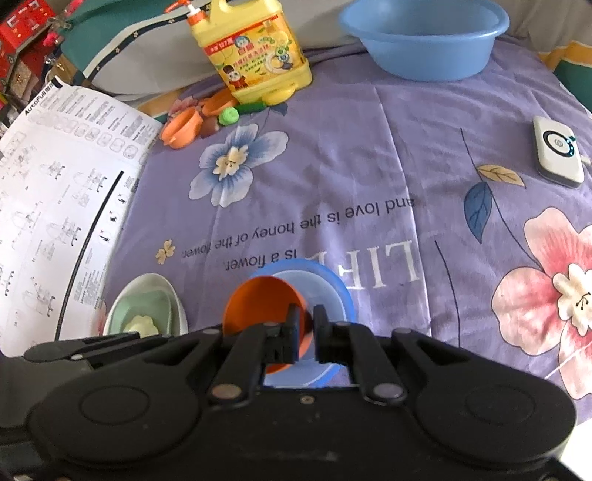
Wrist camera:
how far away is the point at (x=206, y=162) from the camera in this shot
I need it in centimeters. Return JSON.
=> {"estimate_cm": 41.6}
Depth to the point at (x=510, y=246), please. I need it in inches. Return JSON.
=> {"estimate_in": 7.4}
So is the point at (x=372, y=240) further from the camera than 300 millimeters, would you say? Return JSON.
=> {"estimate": false}
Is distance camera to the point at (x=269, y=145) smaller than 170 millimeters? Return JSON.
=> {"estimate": false}
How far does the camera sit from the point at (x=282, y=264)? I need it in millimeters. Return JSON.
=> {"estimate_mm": 214}
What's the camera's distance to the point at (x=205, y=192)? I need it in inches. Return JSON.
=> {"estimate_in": 14.8}
